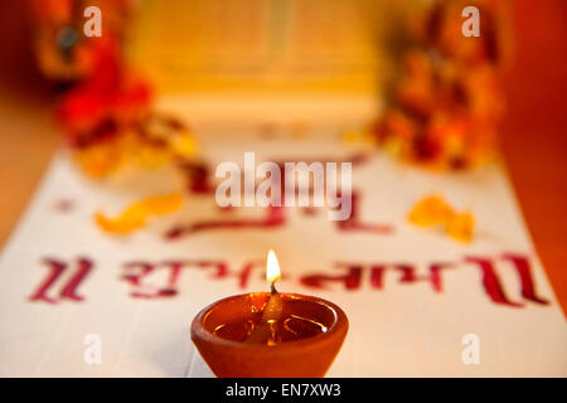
Where along the depth axis is the terracotta lamp rim, counting from the camera, in mm? A rough figure will do. Answer in JSON.
Answer: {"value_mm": 544}
Not the pixel distance, the real one: how far is the clay oil lamp at column 270, row 333 from pixel column 421, row 331, in mm? A rough figure will do. Answer in JSON.
Answer: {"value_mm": 102}
What's the camera depth reading for the clay oil lamp, in mm? A rough figure will do. Answer in JSON.
Answer: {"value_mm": 567}
Tell me how far it is between pixel column 436, row 302 and the terracotta lamp rim at column 277, row 346. [mm] A rough figure will do. Answer in JSON.
Answer: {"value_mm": 152}
Depth of pixel column 436, row 302 from the viewer, in mm? A rough figure will do. Answer in JSON.
Answer: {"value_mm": 675}
What's the distance to pixel column 97, row 287 from the camera position, in mm? A rough figure will do. Answer in JSON.
Answer: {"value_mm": 704}
